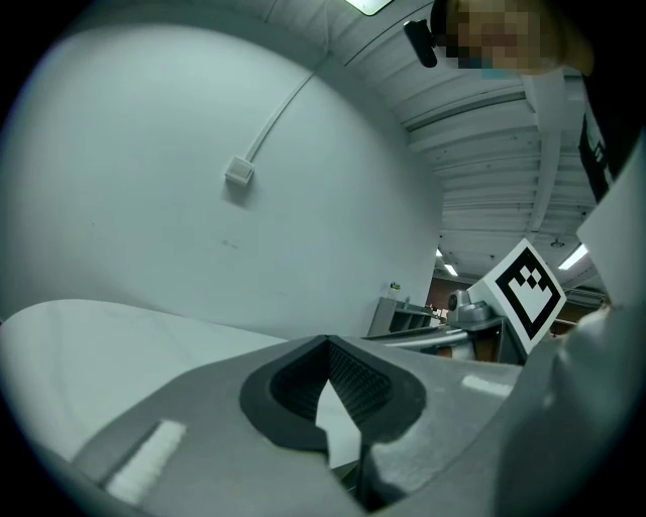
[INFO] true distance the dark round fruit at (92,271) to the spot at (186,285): not in frame
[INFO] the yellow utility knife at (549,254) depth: no yellow utility knife in this image
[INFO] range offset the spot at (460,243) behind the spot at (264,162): 217.3 centimetres
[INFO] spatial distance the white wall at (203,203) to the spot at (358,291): 85.4 centimetres
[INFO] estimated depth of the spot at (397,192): 99.6 centimetres
